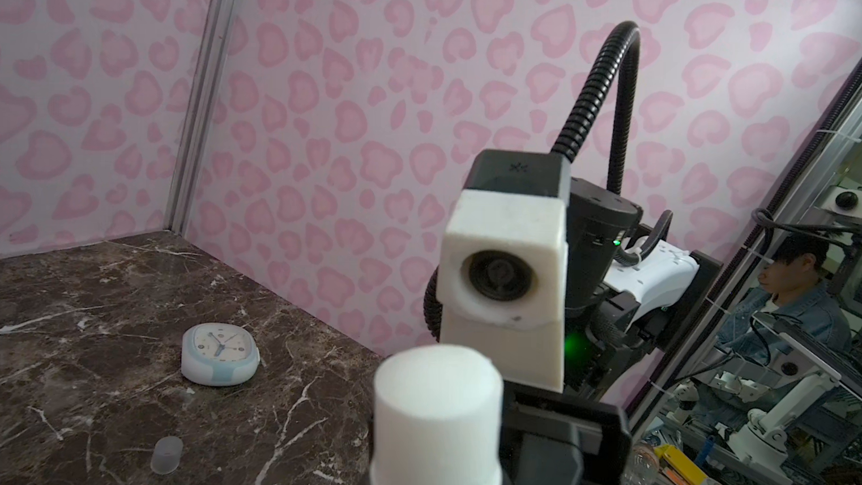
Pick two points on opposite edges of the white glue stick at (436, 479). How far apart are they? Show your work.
Actual size ≈ 2.2 cm
Edge pixels: (370, 478), (501, 480)
Size in pixels = √((501 - 370)² + (480 - 478)²) = 131 px
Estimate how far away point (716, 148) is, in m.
0.621
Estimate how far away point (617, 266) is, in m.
0.338
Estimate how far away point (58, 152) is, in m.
0.583
